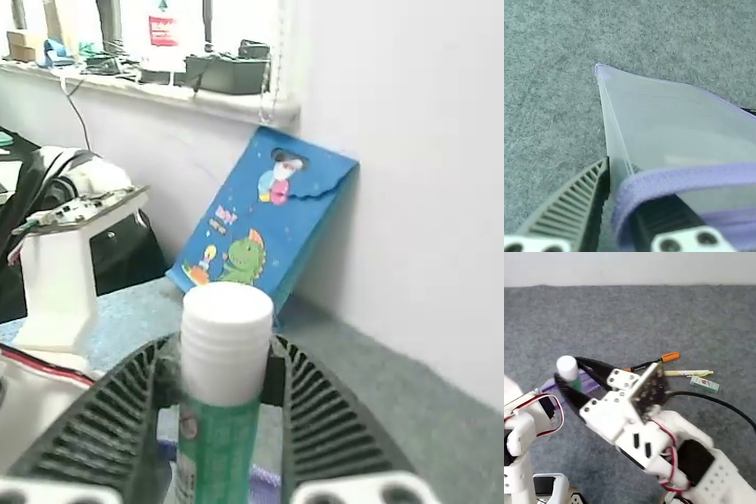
Distance of the blue gift bag @ column 267, row 226 from camera < 110 cm?
Answer:
yes
Pixel column 281, row 111 is how far from the camera?
Answer:
62.4 cm
What's the distance to the glue stick @ column 222, row 390 from the camera position?
Answer:
11.2 cm
Check whether pixel column 69, row 161 lies at a greater depth than pixel column 254, row 165.
Answer:
yes
Quick one: depth of pixel column 21, row 104?
Answer:
155.7 cm
Based on this photo, what's the distance between the blue gift bag @ column 267, row 226 and the glue stick @ column 222, row 390?
Answer:
51.2 cm
i need the depth for pixel column 208, row 424
Answer:
11.6 cm
Say whether pixel column 154, row 96 sits closer to the lens than pixel column 125, row 34 does.
Answer:
yes
